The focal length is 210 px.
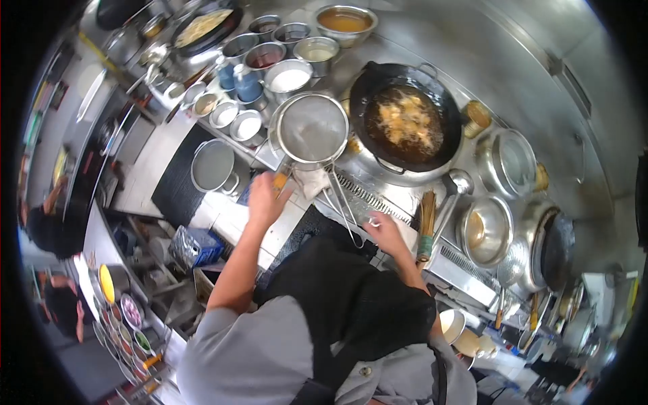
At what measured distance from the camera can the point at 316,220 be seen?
1.495 m

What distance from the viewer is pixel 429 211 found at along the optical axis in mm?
722

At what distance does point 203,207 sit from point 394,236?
1552 millimetres

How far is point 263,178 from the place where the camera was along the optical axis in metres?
0.481

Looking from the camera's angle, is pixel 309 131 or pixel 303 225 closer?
pixel 309 131

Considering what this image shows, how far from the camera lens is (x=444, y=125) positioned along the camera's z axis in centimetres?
70.2

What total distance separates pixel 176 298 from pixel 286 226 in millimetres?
1043

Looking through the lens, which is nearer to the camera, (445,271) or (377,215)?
(377,215)

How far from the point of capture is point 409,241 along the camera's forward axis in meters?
0.694

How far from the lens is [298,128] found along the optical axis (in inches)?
26.93

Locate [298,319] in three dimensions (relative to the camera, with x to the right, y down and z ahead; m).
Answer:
(-0.046, 0.145, 0.220)

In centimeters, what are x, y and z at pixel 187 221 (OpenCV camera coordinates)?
(-127.3, 17.8, 143.3)

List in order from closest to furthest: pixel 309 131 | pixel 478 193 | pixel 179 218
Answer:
1. pixel 309 131
2. pixel 478 193
3. pixel 179 218

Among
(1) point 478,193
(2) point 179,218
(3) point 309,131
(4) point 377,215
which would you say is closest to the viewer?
(4) point 377,215

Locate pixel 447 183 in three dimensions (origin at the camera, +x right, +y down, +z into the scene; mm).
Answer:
(500, -77, 837)

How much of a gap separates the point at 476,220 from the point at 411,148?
0.483 metres

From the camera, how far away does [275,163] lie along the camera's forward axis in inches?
28.19

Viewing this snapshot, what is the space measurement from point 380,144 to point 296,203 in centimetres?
93.1

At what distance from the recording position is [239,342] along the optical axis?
0.167m

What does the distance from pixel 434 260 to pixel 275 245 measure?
1.109 m

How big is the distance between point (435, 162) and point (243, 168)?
0.996m

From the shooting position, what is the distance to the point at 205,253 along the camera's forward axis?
1.136 meters
